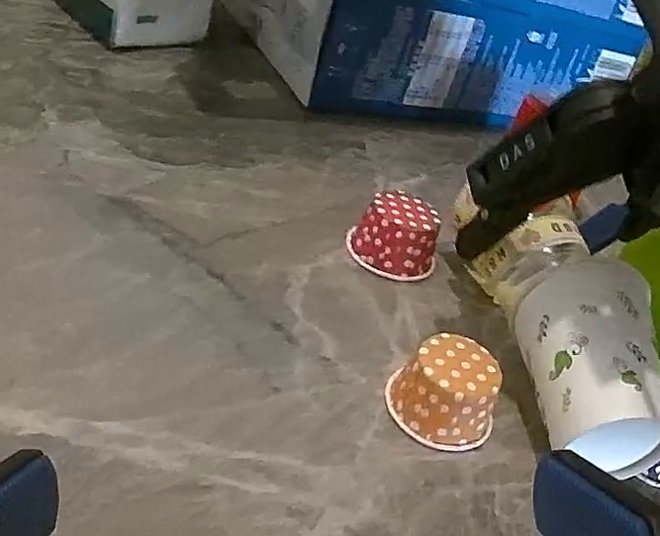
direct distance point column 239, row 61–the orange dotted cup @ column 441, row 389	14.3 inches
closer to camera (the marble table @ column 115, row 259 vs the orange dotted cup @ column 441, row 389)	the orange dotted cup
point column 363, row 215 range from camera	15.5 inches
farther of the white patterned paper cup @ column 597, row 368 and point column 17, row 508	the white patterned paper cup @ column 597, row 368
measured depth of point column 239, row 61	22.2 inches
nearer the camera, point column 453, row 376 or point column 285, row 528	point column 285, row 528
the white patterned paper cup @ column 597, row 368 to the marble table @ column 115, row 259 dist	8.7 inches
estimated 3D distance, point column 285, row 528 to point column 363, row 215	7.5 inches
